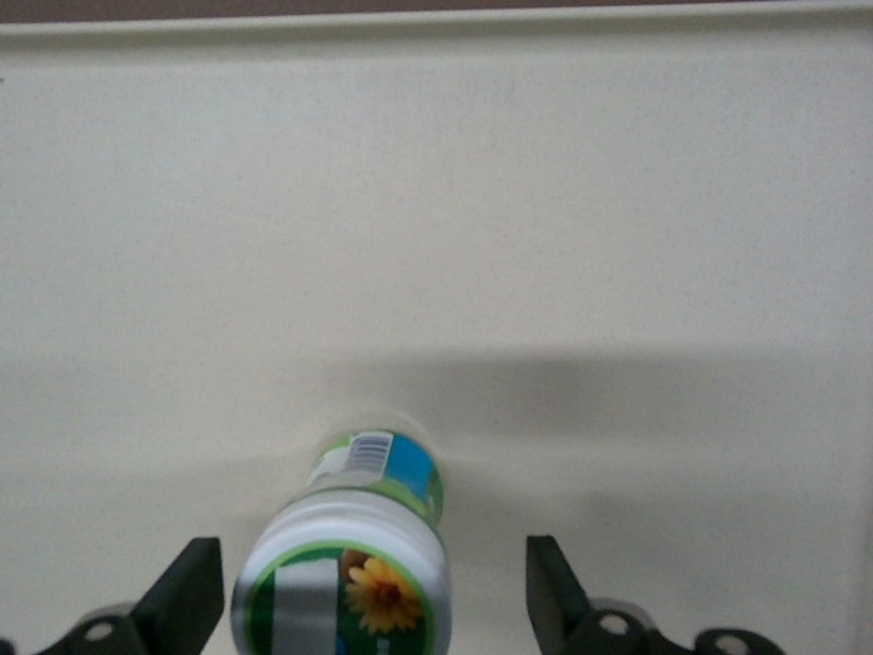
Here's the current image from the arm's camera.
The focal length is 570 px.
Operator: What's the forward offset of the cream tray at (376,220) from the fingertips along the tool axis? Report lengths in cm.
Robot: Approximately 6.1 centimetres.
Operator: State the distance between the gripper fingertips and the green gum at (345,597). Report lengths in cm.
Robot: Approximately 2.2 centimetres.
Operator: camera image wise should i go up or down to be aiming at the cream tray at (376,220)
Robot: Up.
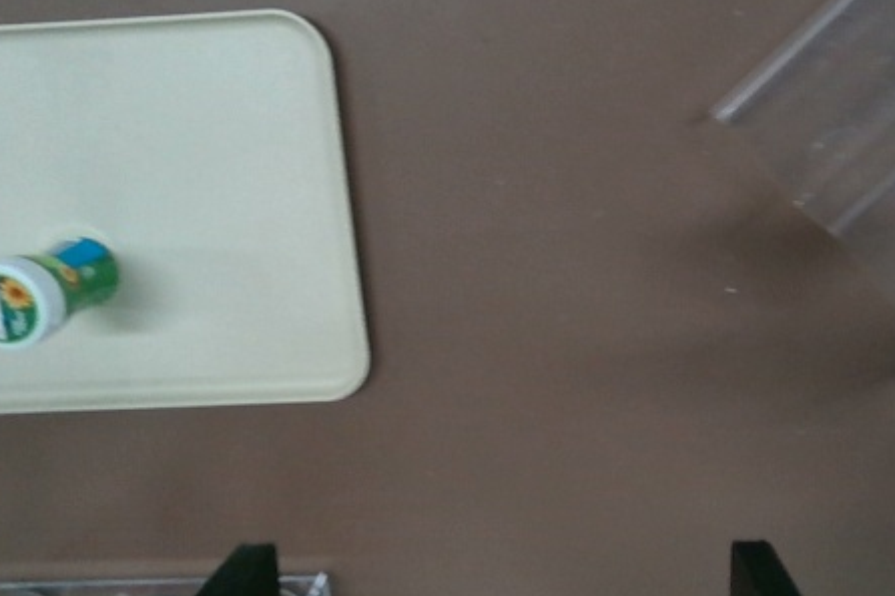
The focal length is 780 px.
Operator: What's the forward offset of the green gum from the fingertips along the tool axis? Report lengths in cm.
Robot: Approximately 30.5 centimetres.
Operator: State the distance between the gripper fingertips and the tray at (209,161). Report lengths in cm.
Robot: Approximately 44.5 centimetres.
